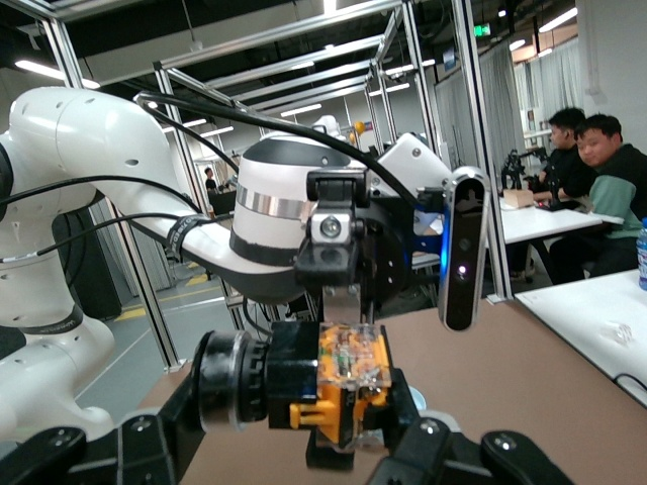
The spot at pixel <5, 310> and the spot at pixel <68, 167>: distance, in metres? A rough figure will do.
~0.31 metres

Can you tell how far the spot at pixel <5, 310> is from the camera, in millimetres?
~577 millimetres

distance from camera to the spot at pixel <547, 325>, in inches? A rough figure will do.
~42 inches

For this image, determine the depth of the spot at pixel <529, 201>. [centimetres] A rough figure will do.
~253 centimetres

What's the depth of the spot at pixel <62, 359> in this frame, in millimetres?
~638 millimetres

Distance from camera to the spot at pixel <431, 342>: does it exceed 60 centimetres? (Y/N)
Y

